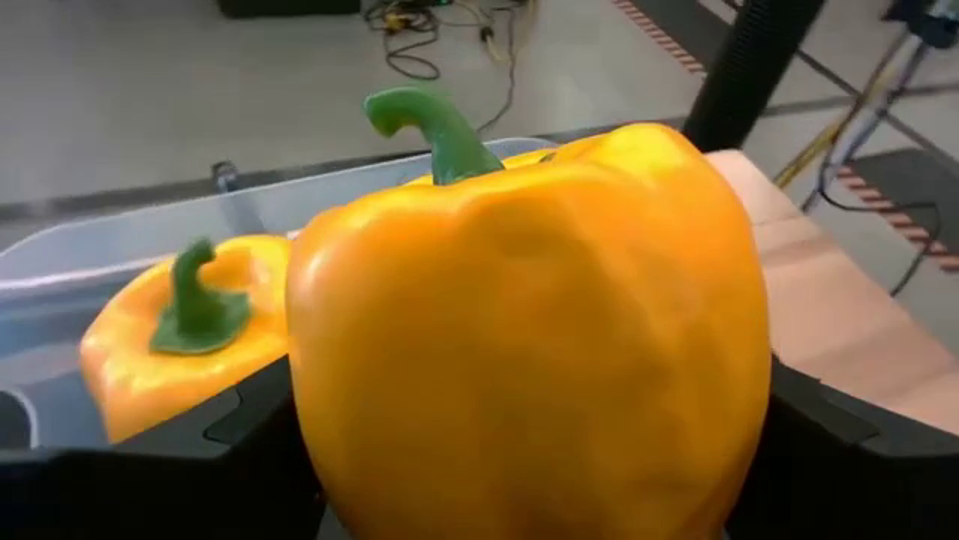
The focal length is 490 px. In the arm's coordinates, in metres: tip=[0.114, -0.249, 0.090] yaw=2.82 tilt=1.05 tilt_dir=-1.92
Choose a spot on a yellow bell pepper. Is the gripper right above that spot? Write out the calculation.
Yellow bell pepper: pixel (523, 345)
Going straight down, the gripper lands at: (527, 353)
Error right in the image ≈ -0.008 m
Error up in the image ≈ -0.024 m
Image right, in the arm's axes = (cos(yaw), sin(yaw)) = (cos(2.82), sin(2.82)) = (-0.949, 0.316)
Image up, in the arm's axes = (-sin(yaw), cos(yaw)) = (-0.316, -0.949)
Move = error right * image right + error up * image up = -0.008 * (-0.949, 0.316) + (-0.024) * (-0.316, -0.949) = (0.015, 0.020) m
New position = tip + move = (0.114, -0.249) + (0.015, 0.020) = (0.129, -0.229) m
Distance to move = sqrt(0.015^2 + 0.020^2) = 0.025 m
Lined up (within 0.02 m)? 0.025 >= 0.02, so no
